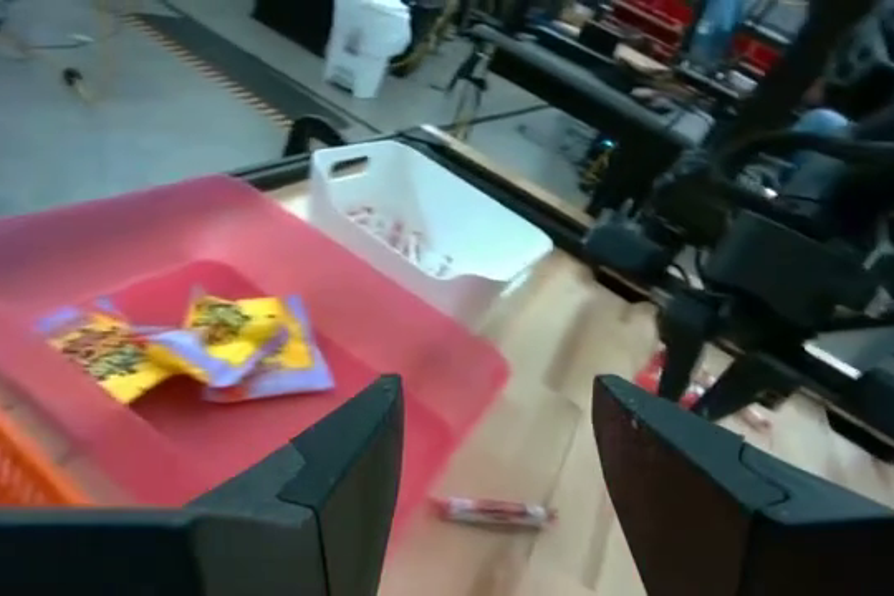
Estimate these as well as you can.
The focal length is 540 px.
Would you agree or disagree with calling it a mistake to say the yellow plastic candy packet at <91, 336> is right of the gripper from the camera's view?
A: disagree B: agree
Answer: B: agree
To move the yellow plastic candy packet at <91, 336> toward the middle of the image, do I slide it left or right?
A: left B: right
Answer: B: right
